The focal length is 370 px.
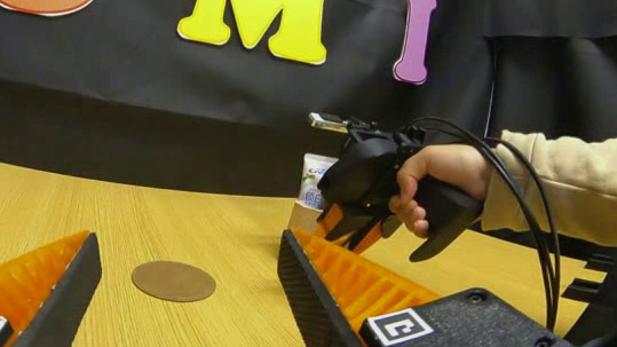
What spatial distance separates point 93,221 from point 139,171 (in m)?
0.234

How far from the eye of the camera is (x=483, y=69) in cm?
100.6

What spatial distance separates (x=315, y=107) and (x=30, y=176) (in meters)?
0.590

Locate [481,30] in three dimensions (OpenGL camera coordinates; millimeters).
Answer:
(578, 446, -990)

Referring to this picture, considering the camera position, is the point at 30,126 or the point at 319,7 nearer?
the point at 30,126

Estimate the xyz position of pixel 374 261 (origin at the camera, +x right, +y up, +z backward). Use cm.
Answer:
(10.6, -15.3, -54.0)

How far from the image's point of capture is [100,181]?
0.586 metres

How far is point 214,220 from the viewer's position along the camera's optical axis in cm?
58.1

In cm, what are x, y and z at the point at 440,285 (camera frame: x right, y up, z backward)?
(20.1, -19.2, -49.3)

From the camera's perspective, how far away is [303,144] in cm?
81.6

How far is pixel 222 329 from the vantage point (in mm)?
303

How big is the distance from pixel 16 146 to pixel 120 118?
0.204 m

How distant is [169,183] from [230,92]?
23.8cm

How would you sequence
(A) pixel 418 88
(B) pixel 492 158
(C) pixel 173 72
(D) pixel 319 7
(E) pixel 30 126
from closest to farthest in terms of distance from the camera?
(B) pixel 492 158 < (E) pixel 30 126 < (C) pixel 173 72 < (D) pixel 319 7 < (A) pixel 418 88

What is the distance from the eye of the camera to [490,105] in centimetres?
102.4

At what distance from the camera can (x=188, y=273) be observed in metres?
0.381

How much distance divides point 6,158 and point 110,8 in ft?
1.220

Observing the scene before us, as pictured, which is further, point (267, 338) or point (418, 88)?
point (418, 88)

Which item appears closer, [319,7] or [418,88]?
[319,7]

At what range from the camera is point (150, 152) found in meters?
0.635

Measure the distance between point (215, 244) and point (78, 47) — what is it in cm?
43.9

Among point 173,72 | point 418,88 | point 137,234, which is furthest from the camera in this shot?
point 418,88

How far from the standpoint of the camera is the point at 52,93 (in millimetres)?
491
